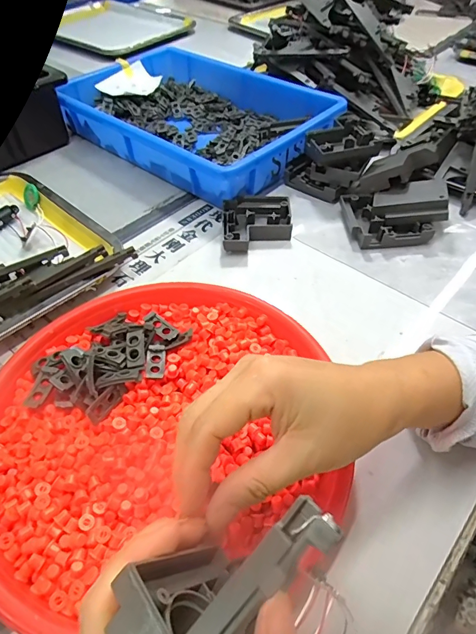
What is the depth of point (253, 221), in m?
0.445
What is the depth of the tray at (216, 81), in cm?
59.2
